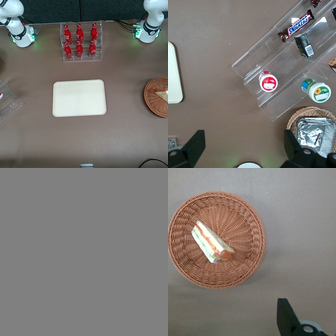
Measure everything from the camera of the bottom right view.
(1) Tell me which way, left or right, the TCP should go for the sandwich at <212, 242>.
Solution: Left.
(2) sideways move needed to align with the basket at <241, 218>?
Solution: 2.6 centimetres right.
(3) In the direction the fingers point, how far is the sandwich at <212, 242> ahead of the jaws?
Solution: 35.4 centimetres.
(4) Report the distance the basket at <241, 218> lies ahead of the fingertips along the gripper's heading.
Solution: 44.4 centimetres.
